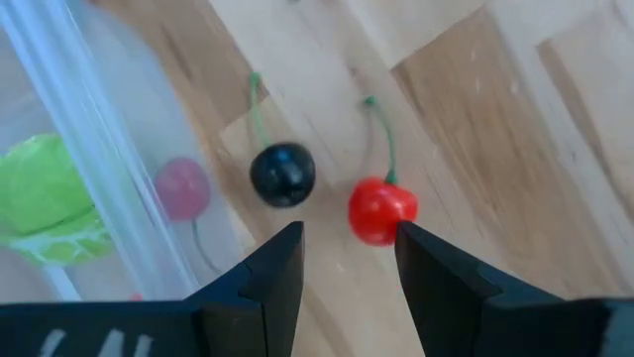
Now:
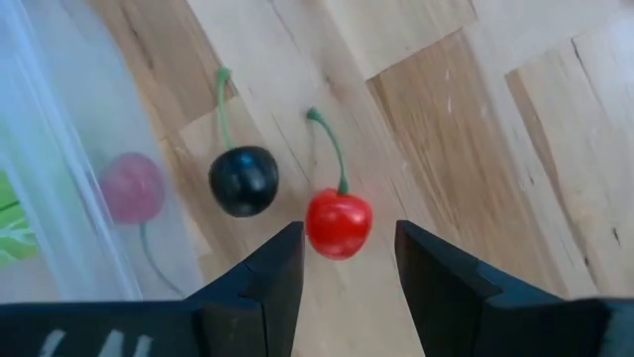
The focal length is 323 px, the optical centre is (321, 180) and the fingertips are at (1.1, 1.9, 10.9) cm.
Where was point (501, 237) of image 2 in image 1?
[542, 213]
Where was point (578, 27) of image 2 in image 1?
out of view
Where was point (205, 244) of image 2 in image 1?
[250, 237]
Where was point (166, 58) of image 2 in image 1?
[202, 67]
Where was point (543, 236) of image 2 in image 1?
[588, 210]
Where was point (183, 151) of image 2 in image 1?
[224, 153]
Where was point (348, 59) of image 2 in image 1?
[371, 50]
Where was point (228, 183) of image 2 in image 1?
[267, 178]
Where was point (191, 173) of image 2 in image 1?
[233, 172]
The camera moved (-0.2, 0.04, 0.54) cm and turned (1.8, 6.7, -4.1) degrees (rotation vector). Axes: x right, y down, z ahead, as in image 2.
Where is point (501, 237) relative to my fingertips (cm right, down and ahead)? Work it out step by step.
Same point in image 1: (542, 213)
Lens distortion: small
Corrected for the turn = (542, 213) rotated by (-1.8, -6.7, 4.1) degrees = (488, 234)
Parallax in x = 488 − 501 = -13 px
Pixels from centre = 488 − 321 = 167 px
Depth = (focal length × move right − pixels from centre × move ahead) / parallax = (323 × (-0.2) − 167 × 0.54) / (-13) = (-64.6 − 90.18) / (-13) = -154.78 / (-13) = 11.9 cm
Right of the camera = (x − centre x) × depth / focal length = (501 − 321) × 11.9 / 323 = 6.6 cm
Down from the camera = (y − centre y) × depth / focal length = (237 − 180) × 11.9 / 323 = 2.1 cm
From the fingertips = (right, down, depth) − fingertips = (6.6, 2.1, 11.9) − (1.1, 1.9, 10.9) = (5.5, 0.2, 1.0) cm
If I closed now, would that point be between the fingertips? no
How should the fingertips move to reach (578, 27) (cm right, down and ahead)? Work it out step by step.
Same point in image 1: out of view, so can't triangulate
Estimated depth ≈ 10.7 cm
Right of the camera = (x − centre x) × depth / focal length = (578 − 321) × 10.7 / 323 = 8.5 cm
Down from the camera = (y − centre y) × depth / focal length = (27 − 180) × 10.7 / 323 = -5.1 cm
From the fingertips = (right, down, depth) − fingertips = (8.5, -5.1, 10.7) − (1.1, 1.9, 10.9) = (7.4, -7.0, -0.2) cm
If I closed now, would that point be between the fingertips? no
